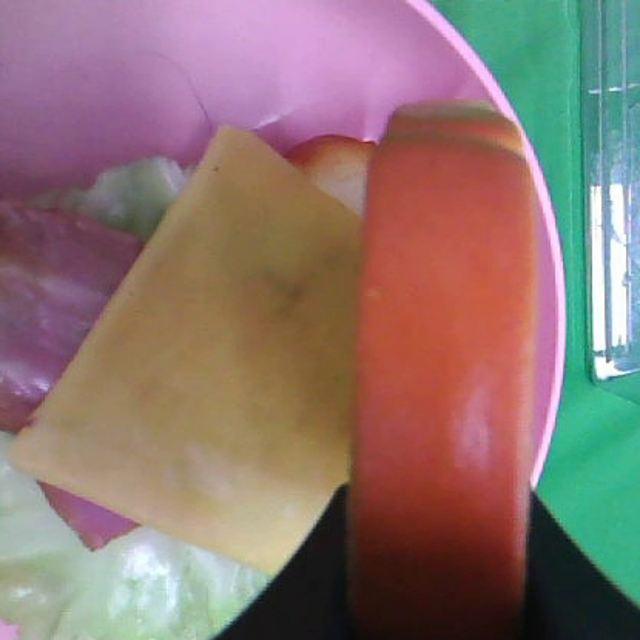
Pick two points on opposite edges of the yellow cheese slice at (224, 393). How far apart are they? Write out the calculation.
True size: about 8.4 cm
Endpoints: (141, 520), (346, 208)
Size in pixels = sqrt((346 - 141)^2 + (520 - 208)^2) = 373 px
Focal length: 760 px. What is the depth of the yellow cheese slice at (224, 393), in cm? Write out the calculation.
Distance = focal length * true size / size in pixels = 760 * 8.4 / 373 = 17.1 cm
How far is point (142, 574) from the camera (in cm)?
17.3
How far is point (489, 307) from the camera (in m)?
0.080
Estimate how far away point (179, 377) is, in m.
0.165
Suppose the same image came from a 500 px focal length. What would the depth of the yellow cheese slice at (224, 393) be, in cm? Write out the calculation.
Distance = focal length * true size / size in pixels = 500 * 8.4 / 373 = 11.3 cm
